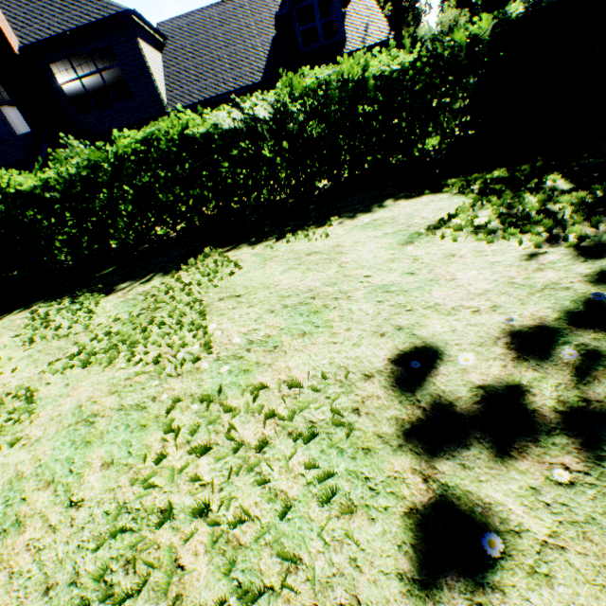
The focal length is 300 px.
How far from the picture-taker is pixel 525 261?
2.77 m

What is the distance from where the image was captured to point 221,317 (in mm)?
3453

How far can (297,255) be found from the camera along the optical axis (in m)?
4.44

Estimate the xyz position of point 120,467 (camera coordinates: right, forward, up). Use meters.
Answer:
(-1.30, 2.16, -1.17)

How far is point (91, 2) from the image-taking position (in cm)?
1256

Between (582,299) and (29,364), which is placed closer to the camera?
(582,299)

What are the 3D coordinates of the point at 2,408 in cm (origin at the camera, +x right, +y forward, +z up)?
(-339, 342, -119)

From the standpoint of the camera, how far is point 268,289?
3.74 meters

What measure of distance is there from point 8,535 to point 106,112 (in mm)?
17010

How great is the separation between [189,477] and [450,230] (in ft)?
12.2

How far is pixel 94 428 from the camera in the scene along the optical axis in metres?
2.54

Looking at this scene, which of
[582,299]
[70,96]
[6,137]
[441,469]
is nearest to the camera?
[441,469]

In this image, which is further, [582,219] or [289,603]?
[582,219]

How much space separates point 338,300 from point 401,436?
155 cm

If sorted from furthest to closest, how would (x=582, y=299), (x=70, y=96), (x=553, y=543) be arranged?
(x=70, y=96), (x=582, y=299), (x=553, y=543)

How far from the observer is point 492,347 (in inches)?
81.0

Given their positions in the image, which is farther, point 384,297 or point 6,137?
point 6,137

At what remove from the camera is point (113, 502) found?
1.96m

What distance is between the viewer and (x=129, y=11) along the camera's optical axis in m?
11.9

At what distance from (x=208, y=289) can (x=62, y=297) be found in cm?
372

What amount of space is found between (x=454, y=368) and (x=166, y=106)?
1672 cm

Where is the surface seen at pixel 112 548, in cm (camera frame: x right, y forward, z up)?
(-109, 173, -141)

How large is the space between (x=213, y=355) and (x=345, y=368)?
134 centimetres
